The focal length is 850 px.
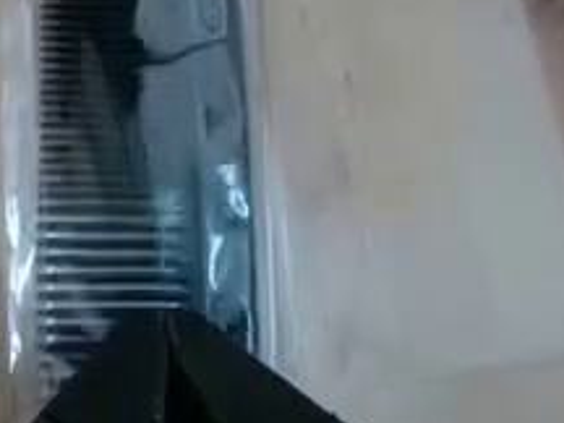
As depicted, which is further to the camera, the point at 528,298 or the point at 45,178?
the point at 528,298

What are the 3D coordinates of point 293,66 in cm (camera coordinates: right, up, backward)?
(0.1, 2.1, -12.8)

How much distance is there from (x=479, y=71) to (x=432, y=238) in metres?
0.027

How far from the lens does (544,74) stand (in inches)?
5.55

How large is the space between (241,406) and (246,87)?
0.058m

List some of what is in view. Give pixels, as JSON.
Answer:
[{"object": "clear-wrapped black comb", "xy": [134, 79]}]

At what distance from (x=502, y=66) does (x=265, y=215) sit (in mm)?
45

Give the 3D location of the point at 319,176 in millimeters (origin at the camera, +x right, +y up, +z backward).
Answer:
(5, 5, -126)

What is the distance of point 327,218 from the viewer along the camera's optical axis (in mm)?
125

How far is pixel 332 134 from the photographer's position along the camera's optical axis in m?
0.128

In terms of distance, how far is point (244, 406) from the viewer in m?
0.079

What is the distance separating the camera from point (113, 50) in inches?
4.63

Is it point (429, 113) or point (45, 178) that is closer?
point (45, 178)

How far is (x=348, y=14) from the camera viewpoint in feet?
0.435

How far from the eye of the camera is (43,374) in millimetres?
107

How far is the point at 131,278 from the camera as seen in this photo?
0.367 feet

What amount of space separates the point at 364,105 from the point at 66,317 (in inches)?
2.11

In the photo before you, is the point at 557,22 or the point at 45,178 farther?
the point at 557,22
